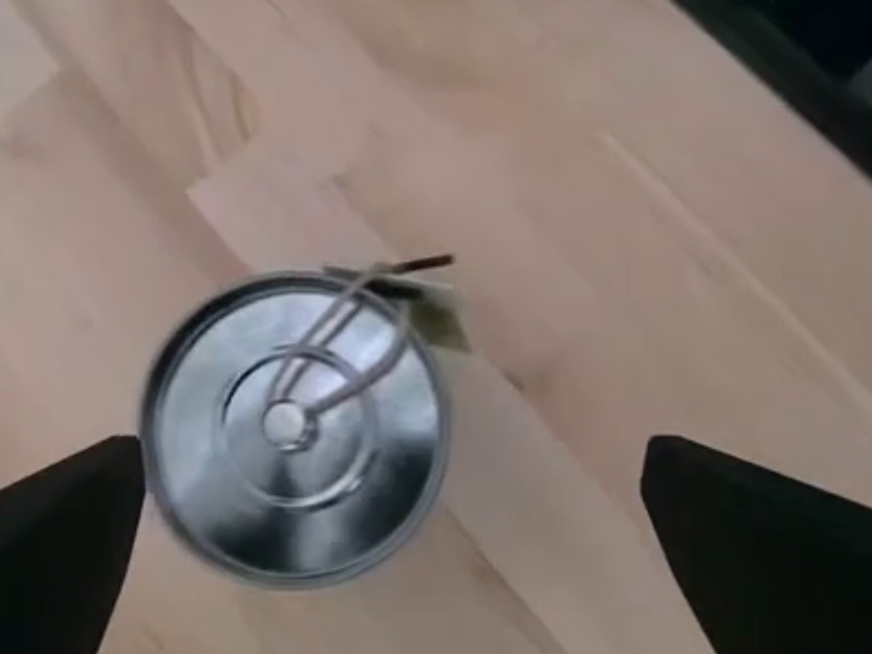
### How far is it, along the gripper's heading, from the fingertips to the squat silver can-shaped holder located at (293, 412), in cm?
5.6

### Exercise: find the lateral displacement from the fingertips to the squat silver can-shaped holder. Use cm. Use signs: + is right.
-2.0

